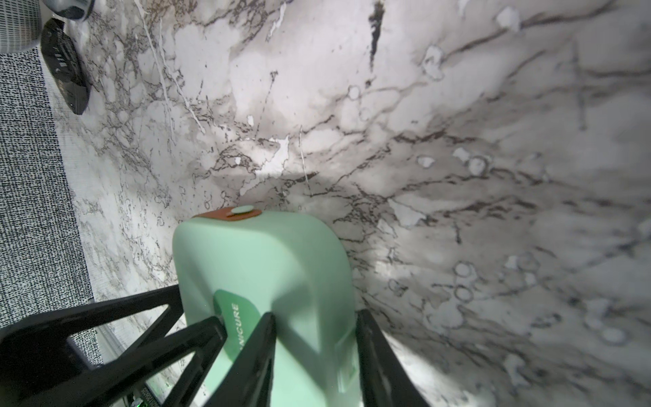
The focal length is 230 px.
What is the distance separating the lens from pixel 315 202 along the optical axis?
0.095m

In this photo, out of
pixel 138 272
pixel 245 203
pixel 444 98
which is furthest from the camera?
pixel 138 272

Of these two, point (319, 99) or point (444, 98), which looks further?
point (319, 99)

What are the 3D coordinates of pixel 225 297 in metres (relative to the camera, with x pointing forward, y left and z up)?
(0.108, 0.044, -0.044)

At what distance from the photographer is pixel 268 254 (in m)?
0.085

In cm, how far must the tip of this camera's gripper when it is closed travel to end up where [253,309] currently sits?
2.9

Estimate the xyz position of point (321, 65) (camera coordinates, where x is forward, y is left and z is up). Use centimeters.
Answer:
(8.3, -0.1, 4.5)

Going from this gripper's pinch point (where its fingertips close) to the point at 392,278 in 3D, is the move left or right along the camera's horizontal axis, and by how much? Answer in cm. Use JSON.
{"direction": "right", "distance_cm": 2.6}

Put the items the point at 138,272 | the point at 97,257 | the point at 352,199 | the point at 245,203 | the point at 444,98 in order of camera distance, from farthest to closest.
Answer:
the point at 97,257 > the point at 138,272 > the point at 245,203 > the point at 352,199 > the point at 444,98

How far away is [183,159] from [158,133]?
34mm

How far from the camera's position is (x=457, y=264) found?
6.9 centimetres

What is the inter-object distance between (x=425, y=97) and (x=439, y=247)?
0.042 metres

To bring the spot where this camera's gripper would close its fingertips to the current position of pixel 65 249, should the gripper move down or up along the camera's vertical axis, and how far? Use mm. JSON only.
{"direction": "down", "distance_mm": 52}

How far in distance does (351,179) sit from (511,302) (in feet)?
0.189

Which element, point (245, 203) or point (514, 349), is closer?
point (514, 349)

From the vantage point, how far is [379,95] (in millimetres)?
74

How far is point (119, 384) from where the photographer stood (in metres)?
0.090

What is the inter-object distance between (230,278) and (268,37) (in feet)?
0.319

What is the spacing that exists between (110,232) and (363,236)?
0.336 meters

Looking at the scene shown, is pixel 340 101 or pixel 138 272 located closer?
pixel 340 101

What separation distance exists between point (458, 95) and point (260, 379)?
97 millimetres

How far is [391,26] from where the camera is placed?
0.068 metres

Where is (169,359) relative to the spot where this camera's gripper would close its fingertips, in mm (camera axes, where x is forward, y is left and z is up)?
(6, 66, -16)

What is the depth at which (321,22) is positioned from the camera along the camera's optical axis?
0.263 ft

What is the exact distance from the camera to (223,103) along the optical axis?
117 mm

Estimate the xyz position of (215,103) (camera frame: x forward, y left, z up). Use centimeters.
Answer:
(12.0, 5.4, 4.6)

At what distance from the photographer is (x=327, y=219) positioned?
0.306ft
